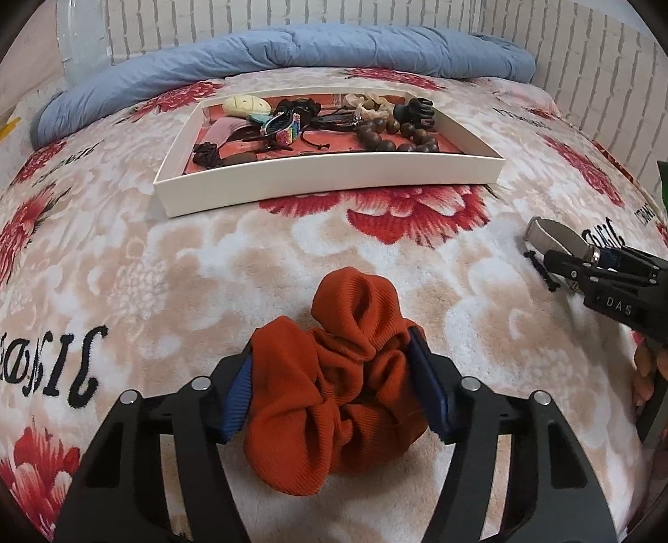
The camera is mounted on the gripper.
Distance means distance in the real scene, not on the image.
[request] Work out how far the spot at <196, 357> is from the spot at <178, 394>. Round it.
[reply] ~6 cm
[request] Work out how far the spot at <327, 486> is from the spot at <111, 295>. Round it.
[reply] ~17 cm
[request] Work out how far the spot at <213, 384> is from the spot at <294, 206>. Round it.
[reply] ~15 cm
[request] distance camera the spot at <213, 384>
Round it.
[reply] ~7 cm
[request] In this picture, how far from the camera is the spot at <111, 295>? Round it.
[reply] ~13 cm
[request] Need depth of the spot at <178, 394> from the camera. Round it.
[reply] ~7 cm
